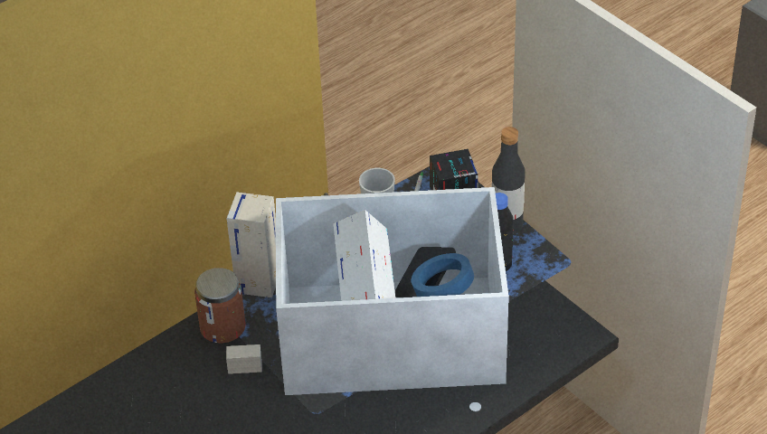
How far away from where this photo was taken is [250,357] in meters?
3.054

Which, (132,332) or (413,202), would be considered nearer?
(413,202)

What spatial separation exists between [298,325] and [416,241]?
13.14 inches

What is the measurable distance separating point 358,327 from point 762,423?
4.114 ft

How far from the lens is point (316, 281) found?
3.213 m

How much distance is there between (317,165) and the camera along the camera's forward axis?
3.709 meters

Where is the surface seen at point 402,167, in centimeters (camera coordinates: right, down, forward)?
(4.8, -12.3, 442.1)

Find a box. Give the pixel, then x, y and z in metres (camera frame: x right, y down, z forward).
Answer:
[253,242], at (-0.228, 0.045, 3.115)

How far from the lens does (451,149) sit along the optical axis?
175.73 inches

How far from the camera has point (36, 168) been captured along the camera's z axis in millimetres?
3174

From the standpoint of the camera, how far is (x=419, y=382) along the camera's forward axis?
3037 millimetres

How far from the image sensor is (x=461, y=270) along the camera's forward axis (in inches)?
117.81

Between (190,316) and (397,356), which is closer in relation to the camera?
(397,356)

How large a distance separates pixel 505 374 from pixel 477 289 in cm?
22.4

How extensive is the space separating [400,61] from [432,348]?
1.856 metres

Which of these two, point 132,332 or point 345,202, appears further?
point 132,332

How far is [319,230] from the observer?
122.92 inches

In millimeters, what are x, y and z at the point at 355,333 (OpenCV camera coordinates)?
(-46, 193, 2941)
